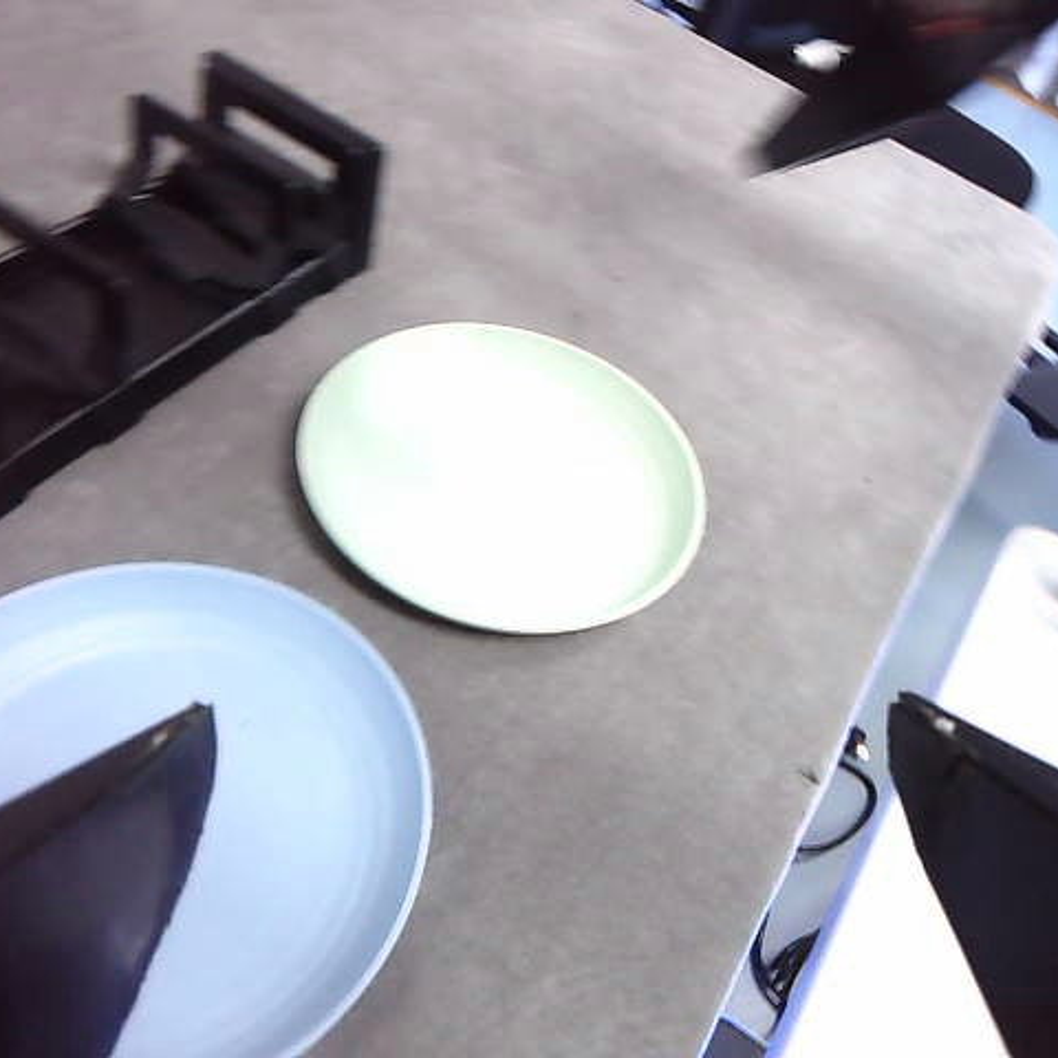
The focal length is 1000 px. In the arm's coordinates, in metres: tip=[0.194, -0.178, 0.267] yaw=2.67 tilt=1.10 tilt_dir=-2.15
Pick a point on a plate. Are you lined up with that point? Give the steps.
Plate: pixel (497, 472)
Spot straight below the gripper: below the picture
Error right in the picture ≈ 0.020 m
Error up in the picture ≈ 0.296 m
Picture right, in the arm's axes = (cos(yaw), sin(yaw)) = (cos(2.67), sin(2.67)) = (-0.891, 0.454)
Picture up, in the arm's axes = (-sin(yaw), cos(yaw)) = (-0.454, -0.891)
Move = error right × picture right + error up × picture up = 0.020 × (-0.891, 0.454) + 0.296 × (-0.454, -0.891) = (-0.152, -0.255) m
Goal = tip + move = (0.194, -0.178) + (-0.152, -0.255) = (0.042, -0.433) m
Length of the move = √((-0.152)² + (-0.255)²) = 0.297 m
Lined up (within 0.02 m)? 0.297 ≥ 0.02, so no
